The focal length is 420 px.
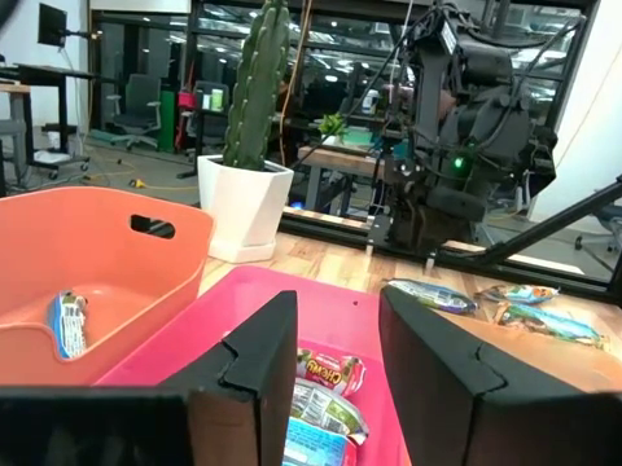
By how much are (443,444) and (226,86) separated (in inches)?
194.49

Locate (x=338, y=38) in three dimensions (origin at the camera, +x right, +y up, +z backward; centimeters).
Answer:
(27.4, 193.0, -415.9)

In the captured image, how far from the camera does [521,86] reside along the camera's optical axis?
0.523 metres

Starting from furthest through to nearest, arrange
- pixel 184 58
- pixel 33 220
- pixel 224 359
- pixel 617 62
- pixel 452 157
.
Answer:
pixel 184 58 → pixel 617 62 → pixel 452 157 → pixel 33 220 → pixel 224 359

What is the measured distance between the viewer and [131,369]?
293mm

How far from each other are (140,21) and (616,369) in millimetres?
5533

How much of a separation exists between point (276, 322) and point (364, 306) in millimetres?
377

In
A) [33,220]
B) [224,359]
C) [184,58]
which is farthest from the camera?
[184,58]

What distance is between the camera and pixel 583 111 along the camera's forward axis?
3857 mm

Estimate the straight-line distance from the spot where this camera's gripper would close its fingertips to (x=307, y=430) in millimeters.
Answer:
231

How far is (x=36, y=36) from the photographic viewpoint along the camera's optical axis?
388.1cm

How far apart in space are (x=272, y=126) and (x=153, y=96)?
15.500ft

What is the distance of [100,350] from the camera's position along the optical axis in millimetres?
281

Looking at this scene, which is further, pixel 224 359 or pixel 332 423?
pixel 332 423

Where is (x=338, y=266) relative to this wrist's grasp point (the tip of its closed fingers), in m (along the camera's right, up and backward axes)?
(0.039, -0.037, -0.618)

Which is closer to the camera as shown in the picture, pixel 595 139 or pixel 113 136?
pixel 595 139

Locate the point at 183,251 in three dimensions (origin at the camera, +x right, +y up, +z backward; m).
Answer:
(-0.140, -0.021, -0.457)

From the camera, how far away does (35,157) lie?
3.800 metres

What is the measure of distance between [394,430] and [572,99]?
175.38 inches

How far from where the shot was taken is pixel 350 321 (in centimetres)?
45.7

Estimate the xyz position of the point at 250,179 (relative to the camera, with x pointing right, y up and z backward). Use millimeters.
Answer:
(-89, 79, -620)

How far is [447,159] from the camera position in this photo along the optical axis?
0.560 metres

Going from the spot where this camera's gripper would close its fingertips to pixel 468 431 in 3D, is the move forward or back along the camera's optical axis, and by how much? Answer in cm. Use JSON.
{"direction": "back", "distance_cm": 4.8}

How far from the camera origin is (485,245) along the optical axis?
899 millimetres

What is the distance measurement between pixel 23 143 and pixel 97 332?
3732 millimetres

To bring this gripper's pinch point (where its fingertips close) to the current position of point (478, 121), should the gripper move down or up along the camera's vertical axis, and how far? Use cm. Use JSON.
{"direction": "up", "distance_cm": 15.2}

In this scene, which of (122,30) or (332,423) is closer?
(332,423)
